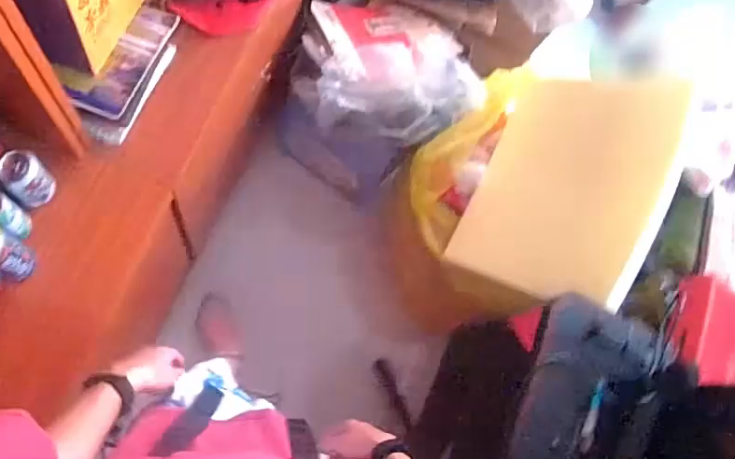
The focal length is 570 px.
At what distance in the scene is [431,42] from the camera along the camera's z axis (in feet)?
4.48

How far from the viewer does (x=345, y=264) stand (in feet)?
7.20

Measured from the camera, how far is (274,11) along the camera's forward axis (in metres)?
1.04

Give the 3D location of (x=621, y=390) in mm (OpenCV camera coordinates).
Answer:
(409, 236, 807)

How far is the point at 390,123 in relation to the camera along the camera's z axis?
1251 mm

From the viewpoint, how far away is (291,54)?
1.36 metres

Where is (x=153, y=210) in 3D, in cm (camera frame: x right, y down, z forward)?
(-34.3, -3.2, 87.7)

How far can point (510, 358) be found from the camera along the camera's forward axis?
2.760 feet

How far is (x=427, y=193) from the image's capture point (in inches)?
51.43

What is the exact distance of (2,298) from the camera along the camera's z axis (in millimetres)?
774

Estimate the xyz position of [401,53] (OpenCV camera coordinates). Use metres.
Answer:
(0.088, -0.381, 1.220)

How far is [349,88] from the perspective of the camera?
121.4 centimetres
